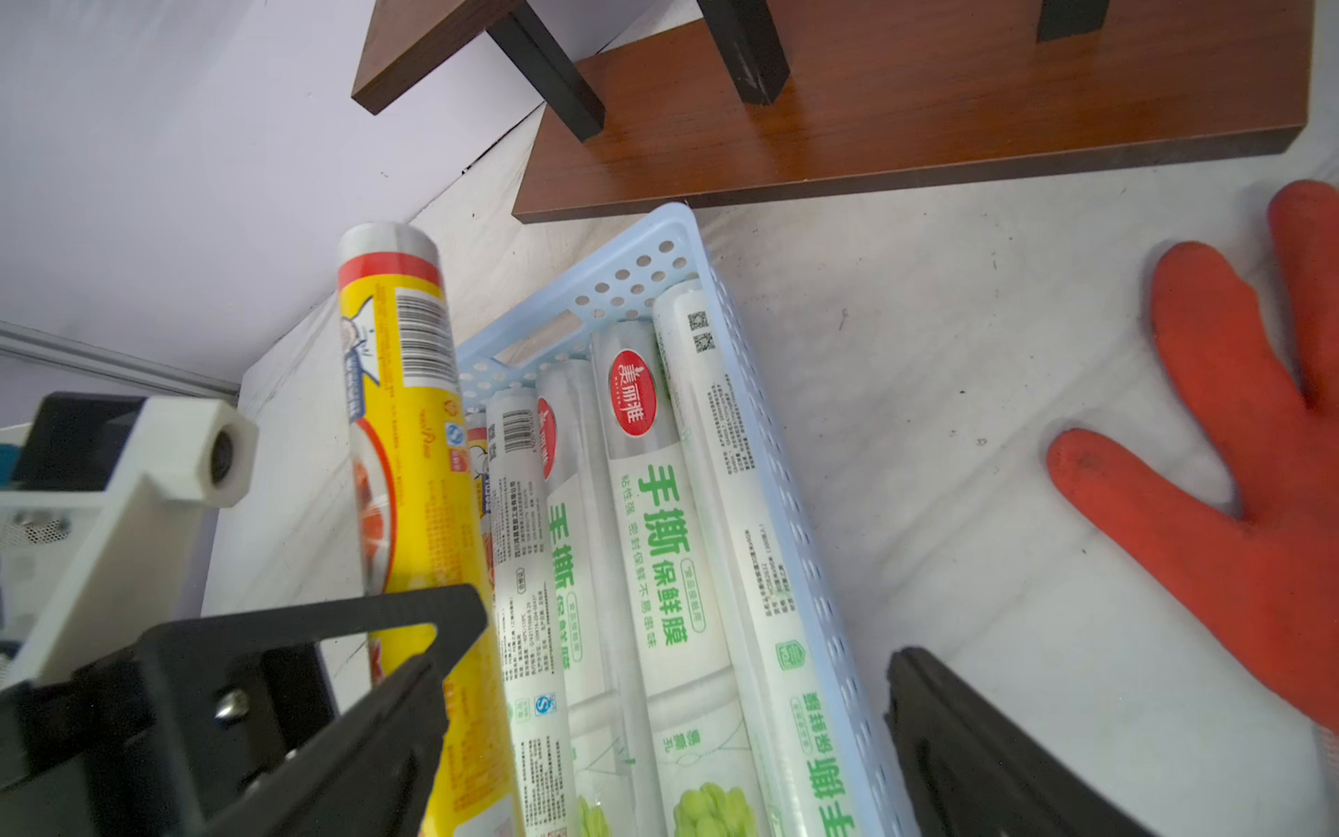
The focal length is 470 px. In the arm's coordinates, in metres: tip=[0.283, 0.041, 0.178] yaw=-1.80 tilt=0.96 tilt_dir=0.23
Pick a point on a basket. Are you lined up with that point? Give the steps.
Basket: at (653, 257)
Where the gripper would land, going straight down: (845, 634)
Offset right in the image ≈ -0.065 m
Offset up in the image ≈ 0.182 m
Image right, in the arm's axes = (cos(yaw), sin(yaw)) = (cos(-1.80), sin(-1.80)) = (-0.227, -0.974)
Image up, in the arm's axes = (-sin(yaw), cos(yaw)) = (0.974, -0.227)
Move = offset right * image right + offset up * image up = -0.065 * (-0.227, -0.974) + 0.182 * (0.974, -0.227) = (0.192, 0.022) m
Target = tip + move = (0.283, 0.041) + (0.192, 0.022) = (0.475, 0.063) m
Length of the move = sqrt(0.192^2 + 0.022^2) = 0.193 m
Lined up (within 0.02 m)? 0.193 >= 0.02, so no
